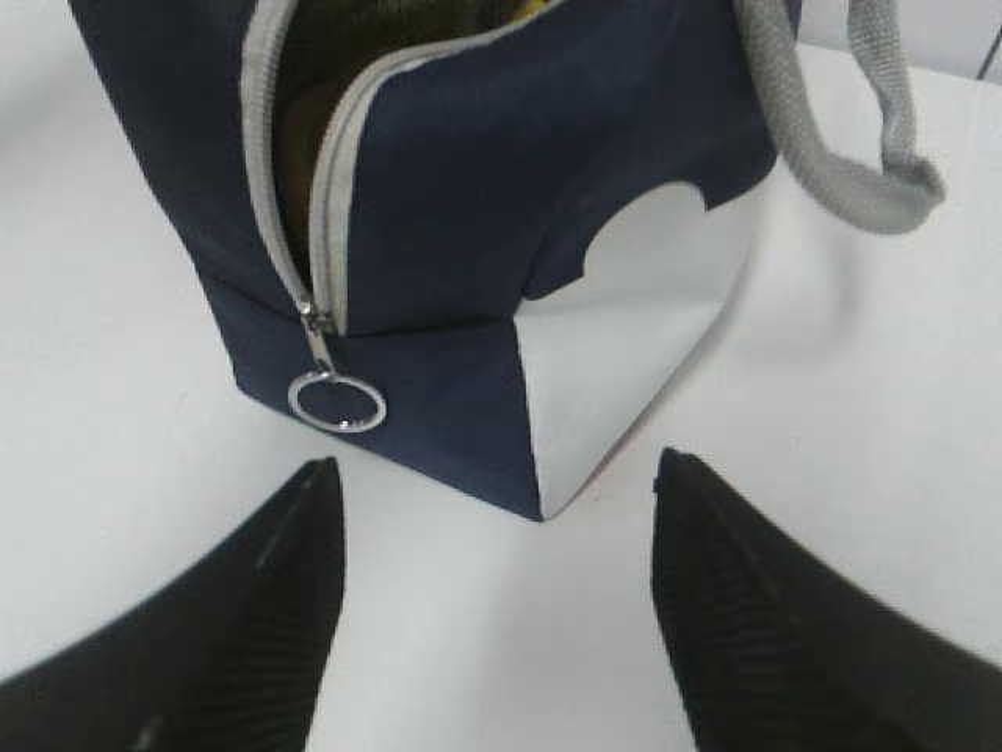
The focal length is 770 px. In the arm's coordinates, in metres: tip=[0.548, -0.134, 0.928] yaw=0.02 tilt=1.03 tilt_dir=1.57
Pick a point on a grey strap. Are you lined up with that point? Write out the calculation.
Grey strap: pixel (888, 202)
Spot straight below the gripper: (479, 704)
Offset right in the image ≈ 0.105 m
Offset up in the image ≈ 0.097 m
Image right, in the arm's axes = (cos(yaw), sin(yaw)) = (cos(0.02), sin(0.02)) = (1.000, 0.020)
Image up, in the arm's axes = (-sin(yaw), cos(yaw)) = (-0.020, 1.000)
Move = offset right × image right + offset up × image up = 0.105 × (1.000, 0.020) + 0.097 × (-0.020, 1.000) = (0.103, 0.099) m
New position = tip + move = (0.548, -0.134) + (0.103, 0.099) = (0.651, -0.035) m
Length of the move = √(0.103² + 0.099²) = 0.143 m
Lined up (within 0.02 m)? 0.143 ≥ 0.02, so no
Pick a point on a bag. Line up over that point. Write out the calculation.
Bag: pixel (387, 180)
Spot straight below the gripper: (479, 704)
Offset right in the image ≈ -0.023 m
Offset up in the image ≈ 0.074 m
Image right, in the arm's axes = (cos(yaw), sin(yaw)) = (cos(0.02), sin(0.02)) = (1.000, 0.020)
Image up, in the arm's axes = (-sin(yaw), cos(yaw)) = (-0.020, 1.000)
Move = offset right × image right + offset up × image up = -0.023 × (1.000, 0.020) + 0.074 × (-0.020, 1.000) = (-0.024, 0.074) m
New position = tip + move = (0.548, -0.134) + (-0.024, 0.074) = (0.524, -0.060) m
Length of the move = √((-0.024)² + 0.074²) = 0.078 m
Already lined up (within 0.02 m)? 0.078 ≥ 0.02, so no
